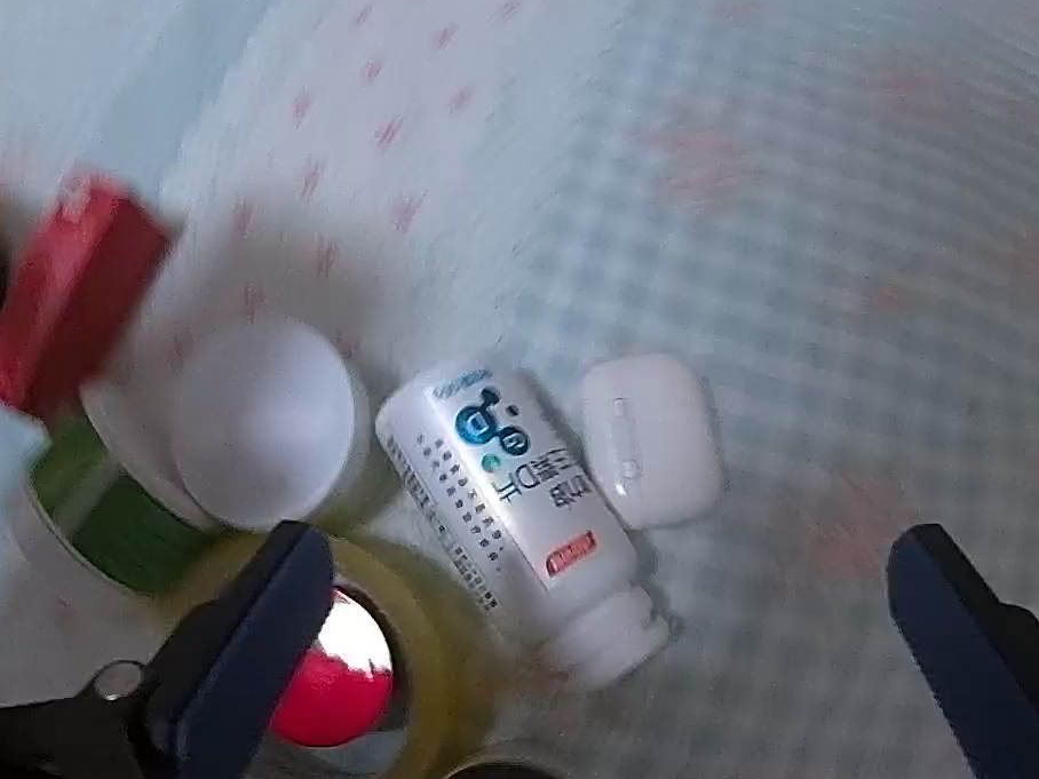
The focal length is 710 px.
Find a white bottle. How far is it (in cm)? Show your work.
Position in the image: (486, 466)
Opposite edges: (454, 567), (591, 481)
Span in the image = sqrt((591 - 454)**2 + (567 - 481)**2) = 162 px
Physical span ~ 5.0 cm
Depth = focal length * physical span / span in the image = 710 * 5.0 / 162 = 21.9 cm
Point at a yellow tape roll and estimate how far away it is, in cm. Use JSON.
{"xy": [435, 636], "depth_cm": 19.0}
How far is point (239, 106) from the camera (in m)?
0.30
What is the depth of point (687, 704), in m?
0.22
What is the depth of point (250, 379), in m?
0.22
